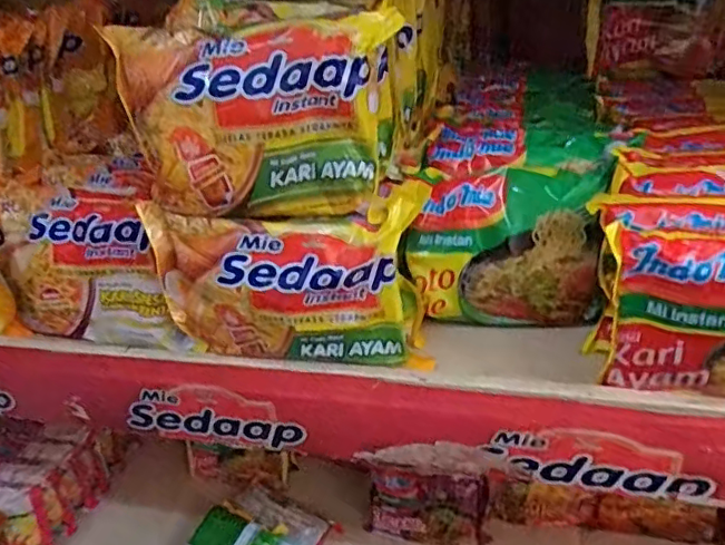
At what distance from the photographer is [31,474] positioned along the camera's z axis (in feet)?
2.552

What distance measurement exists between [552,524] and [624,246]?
0.550 meters

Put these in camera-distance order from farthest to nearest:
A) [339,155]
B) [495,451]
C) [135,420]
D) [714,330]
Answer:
1. [135,420]
2. [495,451]
3. [339,155]
4. [714,330]

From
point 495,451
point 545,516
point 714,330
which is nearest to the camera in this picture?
point 714,330

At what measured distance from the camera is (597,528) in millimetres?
716

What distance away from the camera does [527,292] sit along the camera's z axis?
0.370 meters

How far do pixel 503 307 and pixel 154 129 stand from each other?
0.723 feet

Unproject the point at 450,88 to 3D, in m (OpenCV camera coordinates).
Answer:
(0.073, -0.152, 0.517)

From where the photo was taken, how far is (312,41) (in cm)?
29.1

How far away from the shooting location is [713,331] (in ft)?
0.898

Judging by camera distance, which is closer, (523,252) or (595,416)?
(595,416)

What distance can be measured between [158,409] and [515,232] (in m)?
0.251

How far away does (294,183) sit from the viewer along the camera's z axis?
32.0 cm

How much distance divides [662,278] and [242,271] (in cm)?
20.5

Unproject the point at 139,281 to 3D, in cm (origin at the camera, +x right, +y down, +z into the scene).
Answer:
(-13.9, 0.6, 38.7)

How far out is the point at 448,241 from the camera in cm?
36.9

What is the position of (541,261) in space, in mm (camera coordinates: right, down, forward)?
(104, -6, 362)

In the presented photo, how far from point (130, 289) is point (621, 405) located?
292 mm

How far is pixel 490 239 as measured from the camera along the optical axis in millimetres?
367

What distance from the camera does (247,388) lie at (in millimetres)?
386

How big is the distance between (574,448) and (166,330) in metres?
0.252

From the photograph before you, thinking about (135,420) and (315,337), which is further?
(135,420)

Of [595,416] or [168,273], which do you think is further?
[168,273]
